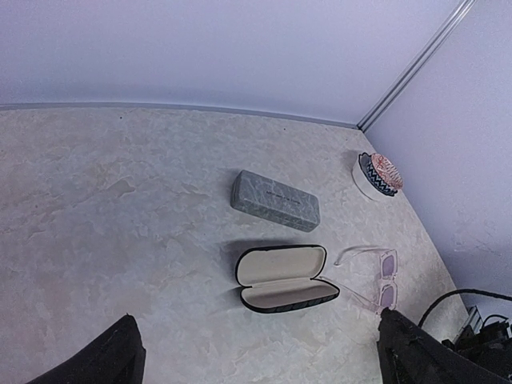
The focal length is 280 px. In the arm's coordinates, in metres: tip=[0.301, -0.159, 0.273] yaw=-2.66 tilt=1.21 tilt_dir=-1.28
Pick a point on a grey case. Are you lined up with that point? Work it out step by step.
Grey case: at (258, 196)
Going straight down, the gripper lands at: (161, 369)
Gap right in the picture ≈ 0.113 m
Gap up in the picture ≈ 0.276 m
Picture right, in the arm's axes = (cos(yaw), sin(yaw)) = (cos(-2.66), sin(-2.66)) = (-0.886, -0.463)
Picture up, in the arm's axes = (-sin(yaw), cos(yaw)) = (0.463, -0.886)
Move = gap right × picture right + gap up × picture up = 0.113 × (-0.886, -0.463) + 0.276 × (0.463, -0.886) = (0.028, -0.297) m
Goal = tip + move = (0.301, -0.159) + (0.028, -0.297) = (0.329, -0.456) m
Distance to move = √(0.028² + (-0.297)²) = 0.298 m
Lined up (within 0.02 m)? 0.298 ≥ 0.02, so no
